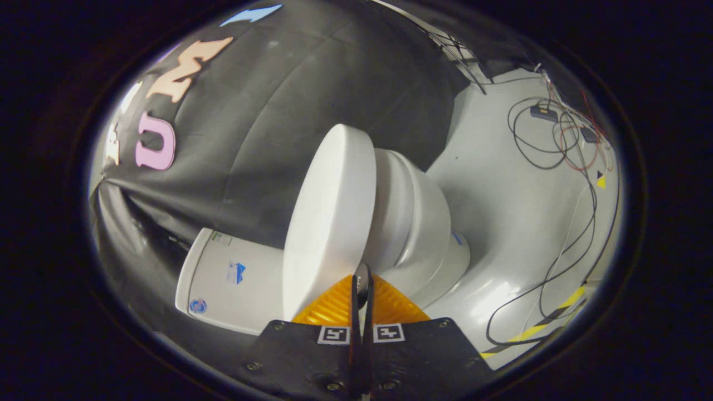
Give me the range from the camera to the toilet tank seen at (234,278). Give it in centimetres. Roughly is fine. I'd estimate 36 cm.
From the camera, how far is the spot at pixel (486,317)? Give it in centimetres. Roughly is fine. Looks like 28 cm.
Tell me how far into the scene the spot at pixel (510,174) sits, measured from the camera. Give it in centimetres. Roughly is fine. Looks like 40 cm.
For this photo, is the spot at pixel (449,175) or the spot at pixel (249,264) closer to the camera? The spot at pixel (249,264), I think.
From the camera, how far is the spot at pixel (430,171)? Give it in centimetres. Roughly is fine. 69 cm, roughly.
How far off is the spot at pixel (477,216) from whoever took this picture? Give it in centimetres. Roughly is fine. It's roughly 46 cm from the lens.
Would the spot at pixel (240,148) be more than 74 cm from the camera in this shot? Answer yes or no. no
